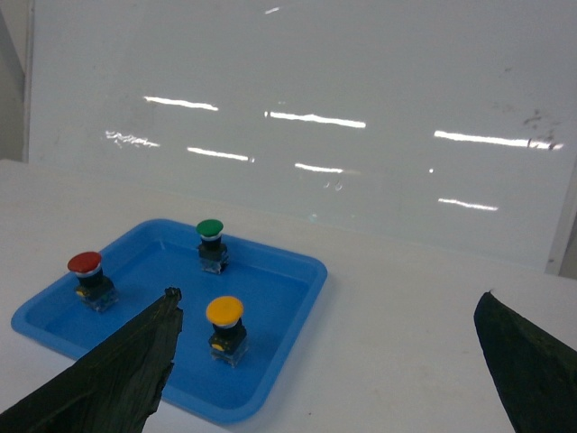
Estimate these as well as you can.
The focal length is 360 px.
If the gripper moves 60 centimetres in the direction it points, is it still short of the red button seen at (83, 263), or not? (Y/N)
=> N
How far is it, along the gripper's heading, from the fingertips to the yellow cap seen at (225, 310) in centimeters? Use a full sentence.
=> Along the gripper's pointing direction, the yellow cap seen at (225, 310) lies ahead of the fingertips by 20.0 centimetres.
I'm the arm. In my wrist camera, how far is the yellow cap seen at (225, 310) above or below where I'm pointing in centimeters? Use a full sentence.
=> The TCP, moving up or down in the tool frame to center on the yellow cap seen at (225, 310), needs to go 19.1 centimetres down.
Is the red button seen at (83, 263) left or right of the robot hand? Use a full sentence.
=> To reach the red button seen at (83, 263), the hand has to go left.
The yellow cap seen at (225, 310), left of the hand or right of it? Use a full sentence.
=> To reach the yellow cap seen at (225, 310), the hand has to go left.
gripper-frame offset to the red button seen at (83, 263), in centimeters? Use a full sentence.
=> In the end effector's frame, the offset from the fingertips to the red button seen at (83, 263) is 26.5 centimetres left, 18.9 centimetres down and 27.5 centimetres forward.
